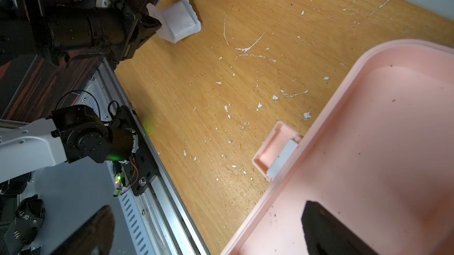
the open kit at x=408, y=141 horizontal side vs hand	Right
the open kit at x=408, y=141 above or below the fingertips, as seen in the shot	Above
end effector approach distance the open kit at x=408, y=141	4.6 centimeters
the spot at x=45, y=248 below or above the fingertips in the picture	Below
